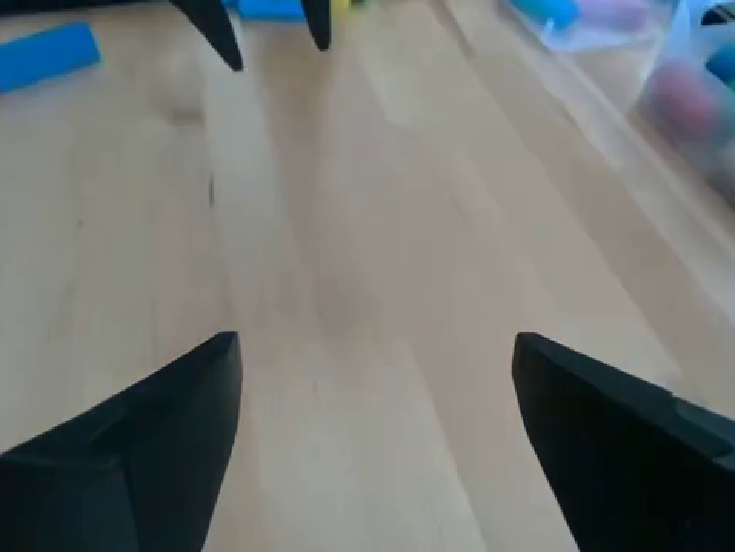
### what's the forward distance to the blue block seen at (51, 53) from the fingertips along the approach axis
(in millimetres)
361

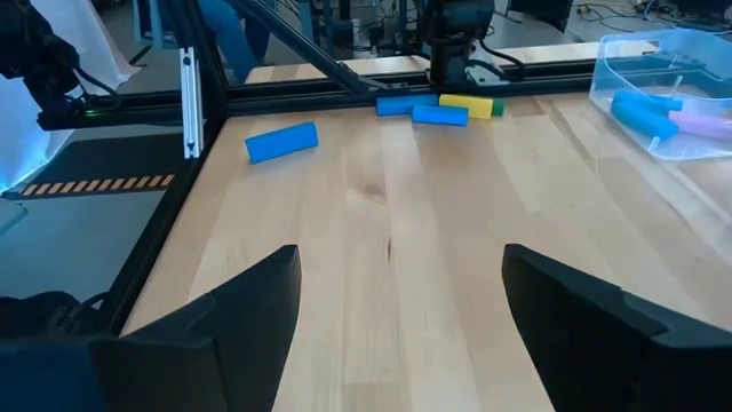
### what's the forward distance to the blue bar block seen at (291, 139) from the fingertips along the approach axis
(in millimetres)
380

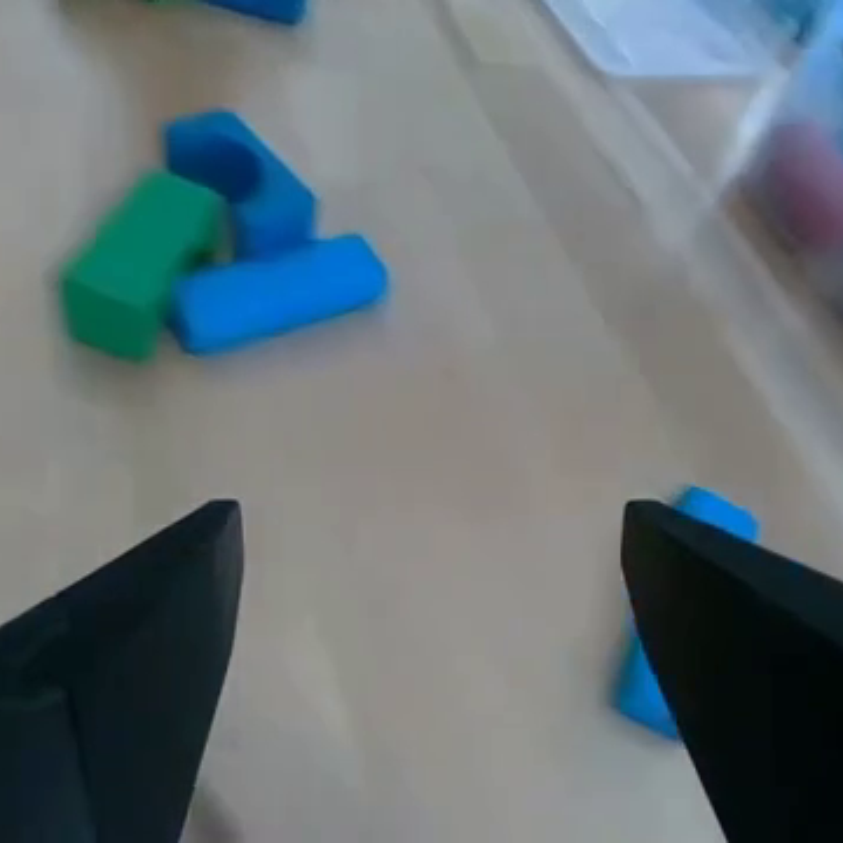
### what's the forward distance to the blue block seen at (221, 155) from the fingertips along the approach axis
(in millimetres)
202

